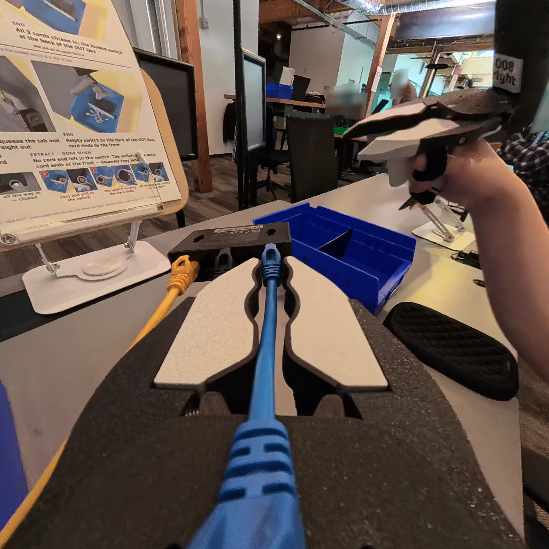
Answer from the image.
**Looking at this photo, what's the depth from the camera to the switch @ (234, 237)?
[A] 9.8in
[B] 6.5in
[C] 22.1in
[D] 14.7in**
B

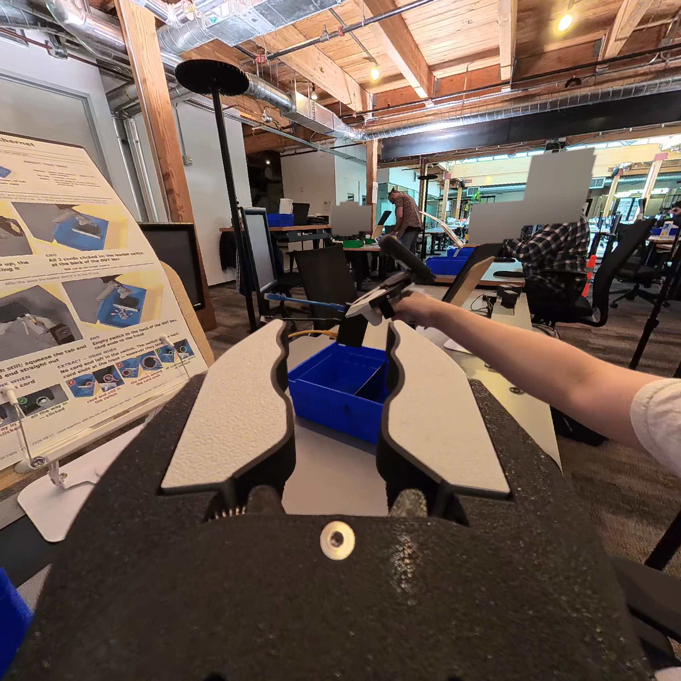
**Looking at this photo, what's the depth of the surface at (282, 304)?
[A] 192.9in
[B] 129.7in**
B

